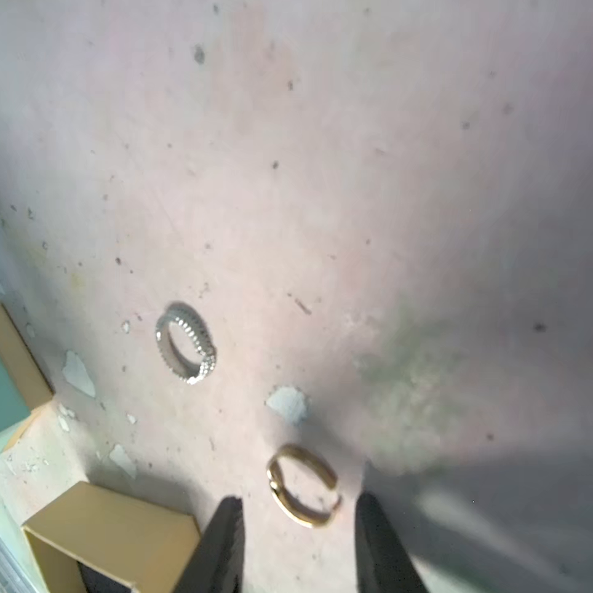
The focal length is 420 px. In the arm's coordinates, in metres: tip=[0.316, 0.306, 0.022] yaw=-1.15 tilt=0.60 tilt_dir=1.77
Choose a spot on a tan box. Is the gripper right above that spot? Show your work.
Tan box: at (99, 528)
Going straight down, the gripper lands at: (314, 480)
Error right in the image ≈ -0.080 m
Error up in the image ≈ -0.052 m
Image right, in the arm's axes = (cos(yaw), sin(yaw)) = (cos(-1.15), sin(-1.15)) = (0.408, -0.913)
Image up, in the arm's axes = (-sin(yaw), cos(yaw)) = (0.913, 0.408)
Move = error right × image right + error up × image up = -0.080 × (0.408, -0.913) + (-0.052) × (0.913, 0.408) = (-0.080, 0.052) m
Goal = tip + move = (0.316, 0.306) + (-0.080, 0.052) = (0.236, 0.358) m
Distance to move = √((-0.080)² + 0.052²) = 0.095 m
Lined up (within 0.02 m)? 0.095 ≥ 0.02, so no
